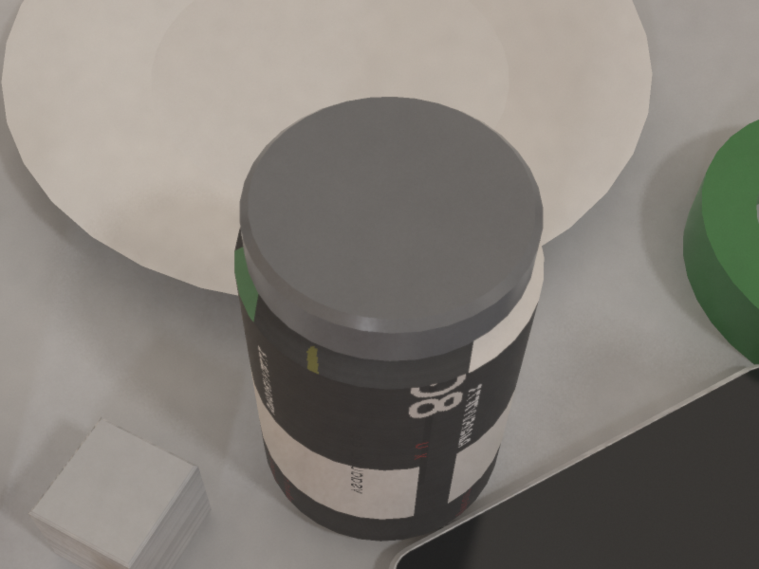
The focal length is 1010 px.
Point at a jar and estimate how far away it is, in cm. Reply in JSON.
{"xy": [387, 308], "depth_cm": 20.4}
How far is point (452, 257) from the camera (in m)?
0.212
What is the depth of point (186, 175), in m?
0.367
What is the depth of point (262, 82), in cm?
39.9
